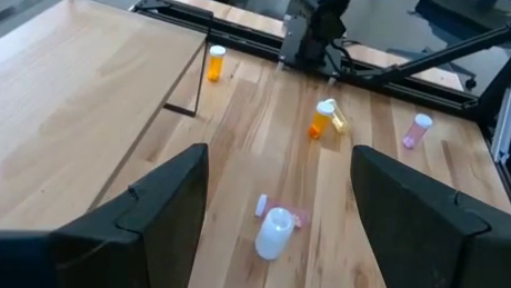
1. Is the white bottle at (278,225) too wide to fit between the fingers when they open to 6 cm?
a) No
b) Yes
a
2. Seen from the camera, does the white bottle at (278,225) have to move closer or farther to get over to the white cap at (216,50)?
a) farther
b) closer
a
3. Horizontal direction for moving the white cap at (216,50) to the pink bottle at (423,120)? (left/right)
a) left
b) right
b
